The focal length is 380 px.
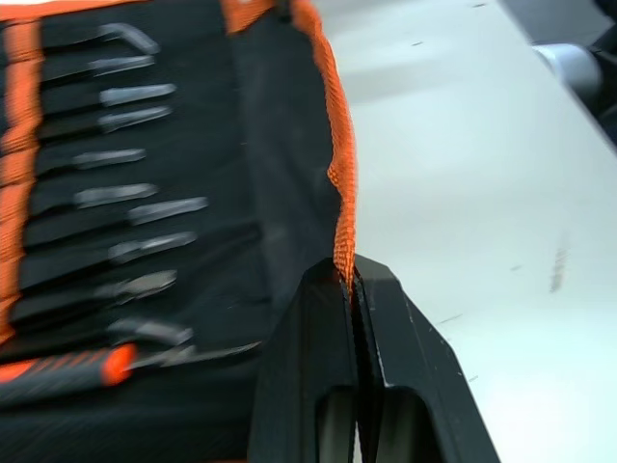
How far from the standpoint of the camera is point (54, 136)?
152mm

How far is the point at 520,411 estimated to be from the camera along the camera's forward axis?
104 mm

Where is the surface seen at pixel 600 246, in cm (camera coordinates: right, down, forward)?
(9.6, 0.5, 12.4)

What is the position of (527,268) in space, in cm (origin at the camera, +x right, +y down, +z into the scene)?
(7.1, 1.2, 12.3)

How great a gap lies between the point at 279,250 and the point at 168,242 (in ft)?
0.128

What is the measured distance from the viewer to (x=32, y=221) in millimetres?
136

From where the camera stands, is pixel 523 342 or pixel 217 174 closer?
pixel 523 342

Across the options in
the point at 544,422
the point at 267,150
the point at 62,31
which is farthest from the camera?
the point at 62,31

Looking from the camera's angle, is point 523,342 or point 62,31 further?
point 62,31

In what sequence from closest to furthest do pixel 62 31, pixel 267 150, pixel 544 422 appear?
pixel 544 422
pixel 267 150
pixel 62 31

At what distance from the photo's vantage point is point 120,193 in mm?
139

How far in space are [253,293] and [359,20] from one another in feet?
0.479

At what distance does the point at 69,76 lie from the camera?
0.543 ft

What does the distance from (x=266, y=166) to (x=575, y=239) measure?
108 millimetres

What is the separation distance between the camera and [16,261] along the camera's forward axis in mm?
130

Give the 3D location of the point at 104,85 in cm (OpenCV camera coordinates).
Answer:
(-8.9, -6.3, 16.3)

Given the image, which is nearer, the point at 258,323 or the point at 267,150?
the point at 258,323

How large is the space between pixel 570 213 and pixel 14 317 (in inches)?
7.46

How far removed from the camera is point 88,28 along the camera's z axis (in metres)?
0.178

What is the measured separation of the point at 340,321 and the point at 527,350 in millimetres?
77

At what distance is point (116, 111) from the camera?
0.157 meters

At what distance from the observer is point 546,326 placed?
0.114m

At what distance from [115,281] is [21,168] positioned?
68mm
